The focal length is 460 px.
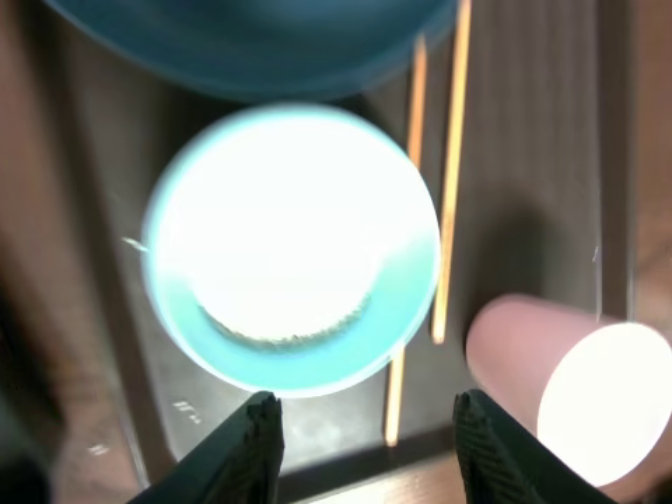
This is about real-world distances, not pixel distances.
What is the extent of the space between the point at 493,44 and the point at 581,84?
6.3cm

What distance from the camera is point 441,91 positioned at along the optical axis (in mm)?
238

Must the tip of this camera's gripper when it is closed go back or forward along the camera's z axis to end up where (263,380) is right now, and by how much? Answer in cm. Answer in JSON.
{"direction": "forward", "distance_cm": 10.6}

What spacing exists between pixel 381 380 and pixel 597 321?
0.120 m

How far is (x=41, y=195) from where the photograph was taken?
208mm

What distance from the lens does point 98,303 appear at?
221 mm

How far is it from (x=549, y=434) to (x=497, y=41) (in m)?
0.200

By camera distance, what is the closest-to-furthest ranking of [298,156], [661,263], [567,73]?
[298,156] < [567,73] < [661,263]

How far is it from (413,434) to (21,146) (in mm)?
250

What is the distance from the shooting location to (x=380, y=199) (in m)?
0.212

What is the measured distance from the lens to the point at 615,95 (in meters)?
0.259

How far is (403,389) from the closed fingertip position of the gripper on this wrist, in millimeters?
181

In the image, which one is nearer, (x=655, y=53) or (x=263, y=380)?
(x=263, y=380)

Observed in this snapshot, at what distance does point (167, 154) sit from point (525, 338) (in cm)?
19.1

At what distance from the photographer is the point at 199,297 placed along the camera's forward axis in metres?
0.204

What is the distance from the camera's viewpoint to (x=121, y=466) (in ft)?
0.779

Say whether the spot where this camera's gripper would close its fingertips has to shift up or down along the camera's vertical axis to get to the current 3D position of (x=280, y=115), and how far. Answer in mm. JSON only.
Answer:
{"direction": "up", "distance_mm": 86}

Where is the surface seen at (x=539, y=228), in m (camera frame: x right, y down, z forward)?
(0.124, -0.014, 0.268)

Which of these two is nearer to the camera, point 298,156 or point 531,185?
point 298,156

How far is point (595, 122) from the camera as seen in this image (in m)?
0.265

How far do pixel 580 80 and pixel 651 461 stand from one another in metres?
0.291

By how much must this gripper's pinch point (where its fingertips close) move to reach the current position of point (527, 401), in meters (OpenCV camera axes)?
(0.080, 0.033, 0.102)

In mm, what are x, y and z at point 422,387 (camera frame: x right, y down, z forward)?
(52, 81, 269)

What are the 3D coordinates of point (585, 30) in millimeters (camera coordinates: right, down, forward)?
(144, -128, 252)

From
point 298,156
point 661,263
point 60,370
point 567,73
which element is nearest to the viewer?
point 298,156

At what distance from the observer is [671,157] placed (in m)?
0.285

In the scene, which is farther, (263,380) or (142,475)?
(142,475)
